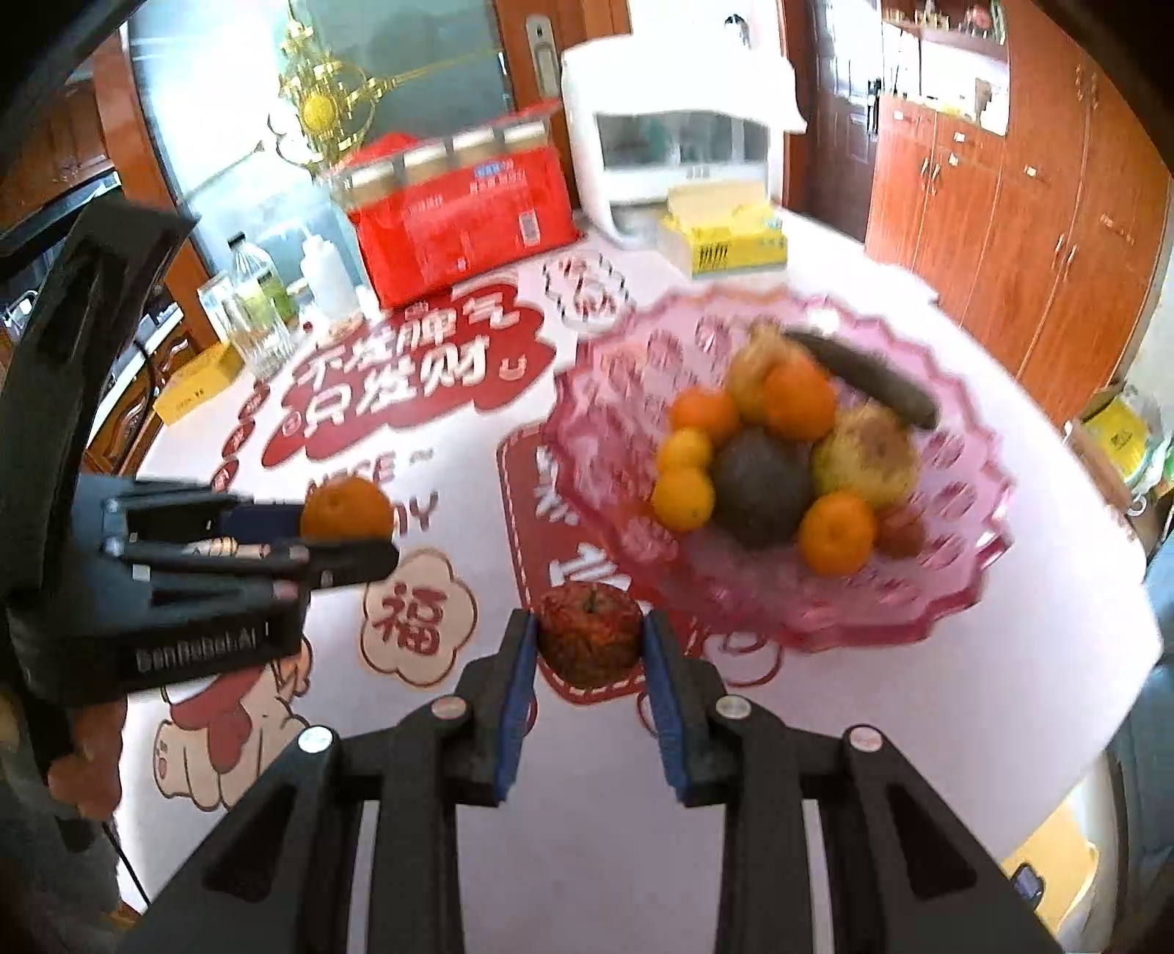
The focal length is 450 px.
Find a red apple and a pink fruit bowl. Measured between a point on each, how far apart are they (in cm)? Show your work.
Red apple: at (589, 634), depth: about 10.6 cm
Pink fruit bowl: at (953, 586), depth: about 14.5 cm
Difference across the image: about 16.0 cm
Depth difference = 14.5 - 10.6 = 3.9 cm
Total distance = sqrt(difference across the image^2 + depth difference^2) = sqrt(16.0^2 + 3.9^2) = 16.5 cm
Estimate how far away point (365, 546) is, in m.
0.14
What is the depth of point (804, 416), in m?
0.21
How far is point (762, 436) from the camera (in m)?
0.23
